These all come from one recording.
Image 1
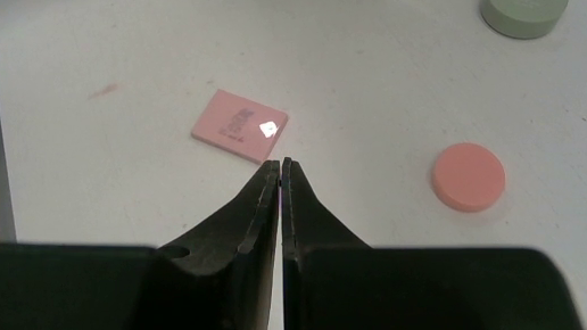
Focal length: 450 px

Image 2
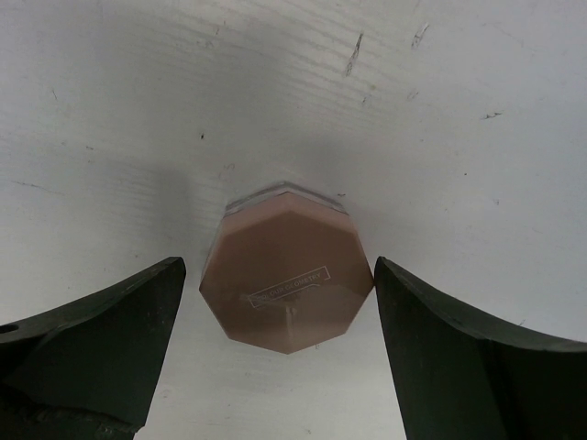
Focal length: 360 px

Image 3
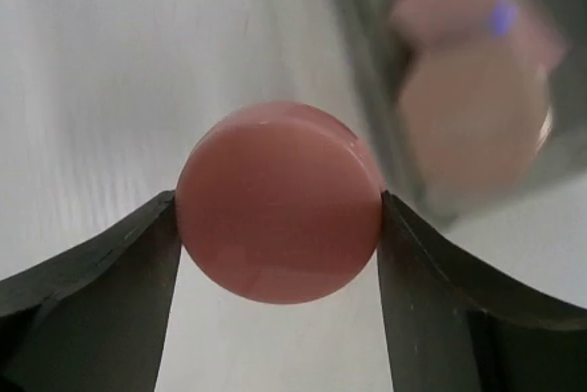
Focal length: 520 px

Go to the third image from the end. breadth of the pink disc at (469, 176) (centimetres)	6
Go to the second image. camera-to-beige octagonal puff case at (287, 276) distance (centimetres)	13
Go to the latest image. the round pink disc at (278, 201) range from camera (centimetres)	13
